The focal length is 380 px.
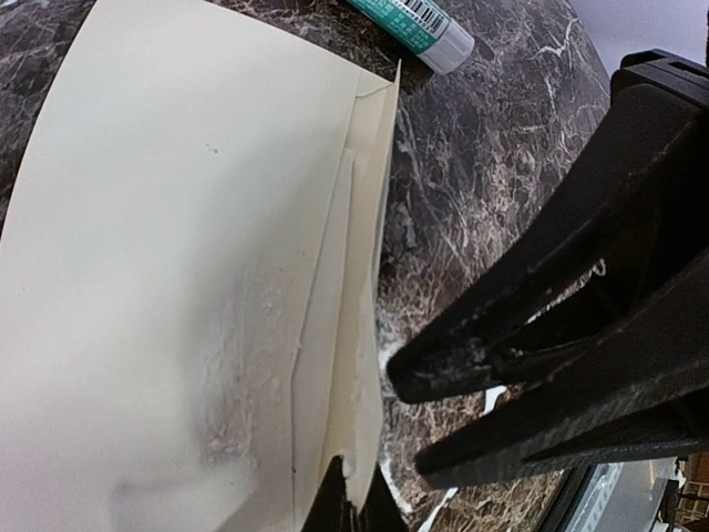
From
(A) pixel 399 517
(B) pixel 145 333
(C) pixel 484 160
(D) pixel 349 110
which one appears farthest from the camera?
(C) pixel 484 160

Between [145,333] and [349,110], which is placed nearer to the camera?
[145,333]

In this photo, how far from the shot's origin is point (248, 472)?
3.68 inches

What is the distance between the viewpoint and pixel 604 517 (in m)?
0.237

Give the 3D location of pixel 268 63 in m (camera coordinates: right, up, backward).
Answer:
(-0.025, 0.066, -0.110)

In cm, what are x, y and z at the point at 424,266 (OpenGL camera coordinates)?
(2.9, 0.0, -13.6)

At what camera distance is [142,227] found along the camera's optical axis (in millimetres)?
86

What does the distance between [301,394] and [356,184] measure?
68mm

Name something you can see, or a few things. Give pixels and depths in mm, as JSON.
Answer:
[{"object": "glue stick", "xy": [415, 20], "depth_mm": 124}]

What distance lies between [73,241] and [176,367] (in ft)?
0.135

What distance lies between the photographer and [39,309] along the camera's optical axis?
70mm

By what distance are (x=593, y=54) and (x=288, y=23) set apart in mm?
389

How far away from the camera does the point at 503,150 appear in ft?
0.571

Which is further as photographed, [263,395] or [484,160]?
[484,160]

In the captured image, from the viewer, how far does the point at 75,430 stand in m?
0.071

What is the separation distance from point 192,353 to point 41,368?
0.040m

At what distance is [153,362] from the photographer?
8.4 cm

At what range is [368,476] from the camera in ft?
0.256
